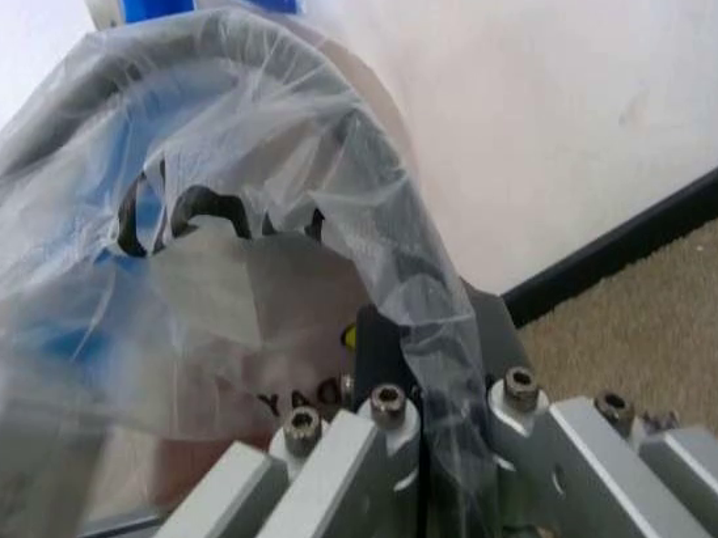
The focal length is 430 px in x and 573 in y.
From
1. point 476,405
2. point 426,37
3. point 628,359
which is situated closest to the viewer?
point 476,405

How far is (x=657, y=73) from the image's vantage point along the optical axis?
0.409 m

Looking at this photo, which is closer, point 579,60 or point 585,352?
point 579,60

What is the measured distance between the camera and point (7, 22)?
1.151ft

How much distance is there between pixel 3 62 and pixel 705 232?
28.30 inches

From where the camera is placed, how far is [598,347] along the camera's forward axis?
0.484 m

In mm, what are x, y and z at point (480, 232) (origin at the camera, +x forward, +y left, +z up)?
(479, -137, 31)

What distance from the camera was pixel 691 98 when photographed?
16.68 inches

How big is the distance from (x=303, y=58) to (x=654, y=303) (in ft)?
1.674

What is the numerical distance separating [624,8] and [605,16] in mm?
17

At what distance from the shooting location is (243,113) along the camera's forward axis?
0.117 m

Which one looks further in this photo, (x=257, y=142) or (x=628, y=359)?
(x=628, y=359)

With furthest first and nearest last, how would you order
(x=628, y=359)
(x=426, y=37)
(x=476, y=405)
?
1. (x=628, y=359)
2. (x=426, y=37)
3. (x=476, y=405)

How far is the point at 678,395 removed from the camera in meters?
0.416

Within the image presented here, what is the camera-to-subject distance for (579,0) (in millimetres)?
373

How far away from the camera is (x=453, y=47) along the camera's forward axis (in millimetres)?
385

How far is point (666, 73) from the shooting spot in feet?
1.345

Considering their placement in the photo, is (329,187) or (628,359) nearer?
(329,187)

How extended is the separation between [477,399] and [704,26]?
1.522 feet

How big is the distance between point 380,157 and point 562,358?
1.535ft

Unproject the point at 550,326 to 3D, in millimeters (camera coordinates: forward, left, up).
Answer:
(526, -242, -55)

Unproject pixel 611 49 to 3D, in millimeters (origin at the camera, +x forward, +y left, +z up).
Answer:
(395, -238, 156)

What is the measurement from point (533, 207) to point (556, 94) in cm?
9.6
